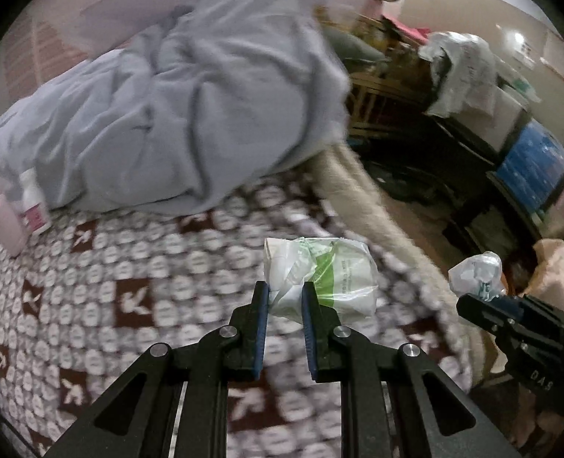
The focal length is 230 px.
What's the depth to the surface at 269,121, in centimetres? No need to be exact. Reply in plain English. Roughly 24 centimetres from the viewpoint.
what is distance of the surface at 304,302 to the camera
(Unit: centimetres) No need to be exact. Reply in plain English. Close to 10 centimetres.
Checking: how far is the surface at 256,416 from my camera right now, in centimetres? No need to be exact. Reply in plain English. Around 14 centimetres.
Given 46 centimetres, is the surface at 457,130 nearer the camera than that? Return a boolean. False
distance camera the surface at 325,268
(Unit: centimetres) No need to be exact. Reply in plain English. Its depth is about 13 centimetres.
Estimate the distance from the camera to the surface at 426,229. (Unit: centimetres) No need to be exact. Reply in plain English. Roughly 101 centimetres.
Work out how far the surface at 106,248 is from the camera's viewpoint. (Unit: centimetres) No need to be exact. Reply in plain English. Maybe 24 centimetres.
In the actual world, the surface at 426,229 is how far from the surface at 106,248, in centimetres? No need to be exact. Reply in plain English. ~124 centimetres
